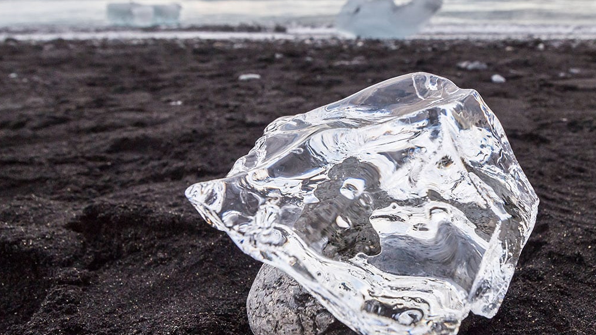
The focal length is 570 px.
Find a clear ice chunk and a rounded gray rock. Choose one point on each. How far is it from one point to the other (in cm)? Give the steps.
Clear ice chunk: pixel (384, 206), depth: about 48.3 cm
Rounded gray rock: pixel (309, 330), depth: about 44.4 cm
Offset in the image plane: about 11.2 cm
Depth offset = 48.3 - 44.4 = 3.9 cm
Straight-line distance = sqrt(offset in the image plane^2 + depth offset^2) = sqrt(11.2^2 + 3.9^2) = 11.9 cm
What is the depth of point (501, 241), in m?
0.475
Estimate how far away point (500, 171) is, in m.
0.526
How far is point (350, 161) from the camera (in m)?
0.505
